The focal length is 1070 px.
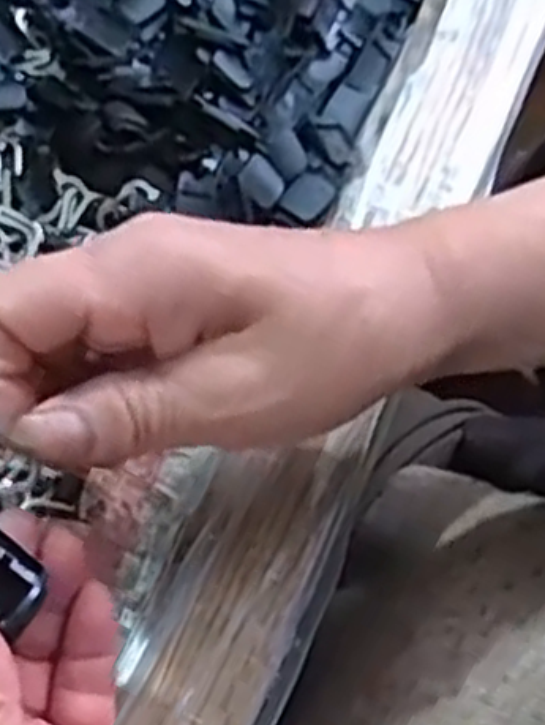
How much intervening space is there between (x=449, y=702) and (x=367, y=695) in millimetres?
32

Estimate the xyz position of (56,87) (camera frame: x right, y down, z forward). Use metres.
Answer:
(-0.071, -0.088, 0.366)

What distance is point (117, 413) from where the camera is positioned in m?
0.242

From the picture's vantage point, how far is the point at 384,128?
0.385m

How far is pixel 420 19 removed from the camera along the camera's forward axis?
1.349ft

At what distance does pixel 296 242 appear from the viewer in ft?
0.837

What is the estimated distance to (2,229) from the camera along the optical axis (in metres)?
0.348

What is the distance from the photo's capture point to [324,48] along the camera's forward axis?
0.395 meters

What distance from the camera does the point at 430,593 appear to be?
319 mm

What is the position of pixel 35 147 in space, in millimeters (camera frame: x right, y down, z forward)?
(-77, -68, 356)

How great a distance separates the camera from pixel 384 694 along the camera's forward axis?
299mm

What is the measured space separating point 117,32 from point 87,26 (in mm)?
10

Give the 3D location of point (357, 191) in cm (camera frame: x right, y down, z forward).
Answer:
(2.6, -5.3, 37.0)

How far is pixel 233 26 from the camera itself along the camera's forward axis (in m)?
0.388
